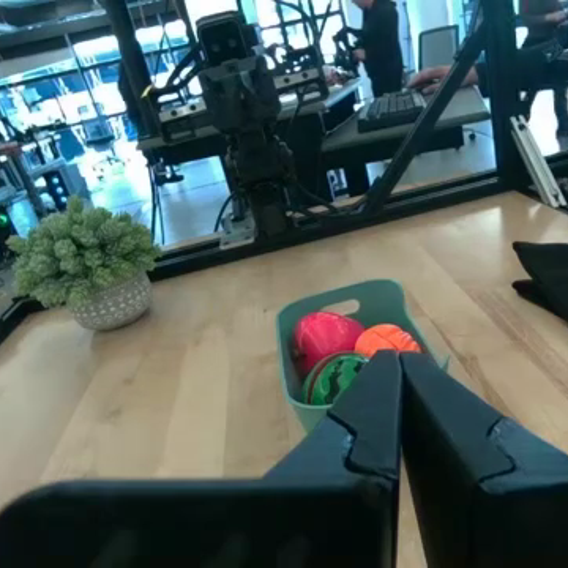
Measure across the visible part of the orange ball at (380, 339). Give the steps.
Physical size ≈ 3.9 cm
Endpoints: (356, 343), (411, 336)
Size in pixels = √((411 - 356)² + (343 - 336)²) = 55 px
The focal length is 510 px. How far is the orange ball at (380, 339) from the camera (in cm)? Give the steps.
Depth = focal length · physical size / size in pixels = 510 · 3.9 / 55 = 36.2 cm
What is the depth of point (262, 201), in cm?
71.9
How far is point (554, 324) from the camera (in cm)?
42.2
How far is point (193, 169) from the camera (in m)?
1.23
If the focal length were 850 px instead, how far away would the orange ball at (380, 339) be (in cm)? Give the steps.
Depth = focal length · physical size / size in pixels = 850 · 3.9 / 55 = 60.3 cm
